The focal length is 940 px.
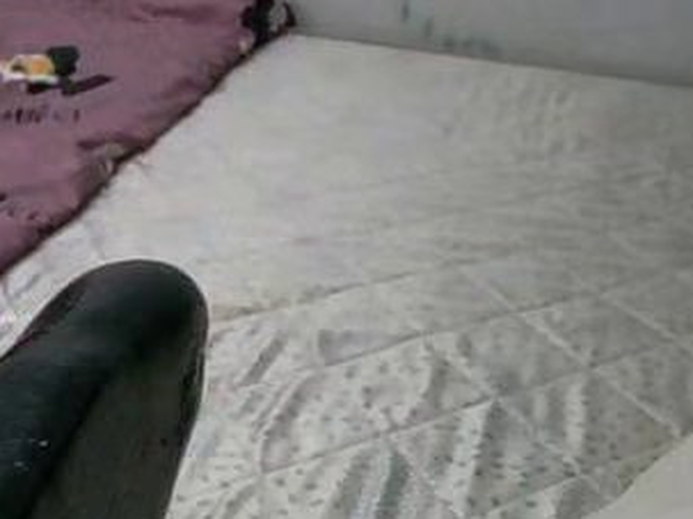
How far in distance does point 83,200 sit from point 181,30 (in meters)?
0.516

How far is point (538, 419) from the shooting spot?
2.292 ft

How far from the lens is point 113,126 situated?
1.120 meters

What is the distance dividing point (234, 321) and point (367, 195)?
0.929 ft

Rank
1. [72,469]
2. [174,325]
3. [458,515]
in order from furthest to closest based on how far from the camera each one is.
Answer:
[458,515], [174,325], [72,469]

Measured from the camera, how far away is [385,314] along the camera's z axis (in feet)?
2.701

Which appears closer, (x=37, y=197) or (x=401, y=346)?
(x=401, y=346)

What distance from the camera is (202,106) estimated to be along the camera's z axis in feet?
4.099

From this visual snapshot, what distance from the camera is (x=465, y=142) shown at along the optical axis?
1180 millimetres

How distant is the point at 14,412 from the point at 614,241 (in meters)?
0.939

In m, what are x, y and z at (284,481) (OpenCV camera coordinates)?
(-0.041, 0.151, 0.640)

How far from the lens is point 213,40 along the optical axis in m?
1.401

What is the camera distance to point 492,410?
0.709 meters

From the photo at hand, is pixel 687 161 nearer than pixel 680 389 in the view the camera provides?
No

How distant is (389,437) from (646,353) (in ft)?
0.824

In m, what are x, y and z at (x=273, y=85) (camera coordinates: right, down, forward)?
(-0.101, -0.244, 1.332)

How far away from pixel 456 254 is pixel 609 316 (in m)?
0.168

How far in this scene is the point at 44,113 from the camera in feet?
3.827

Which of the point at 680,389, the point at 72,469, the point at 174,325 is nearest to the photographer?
the point at 72,469

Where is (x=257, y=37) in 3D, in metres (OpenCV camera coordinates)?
(-0.137, -0.346, 1.480)

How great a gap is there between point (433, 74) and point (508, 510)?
906 mm

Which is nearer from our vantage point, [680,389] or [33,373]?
[33,373]

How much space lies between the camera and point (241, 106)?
4.116ft
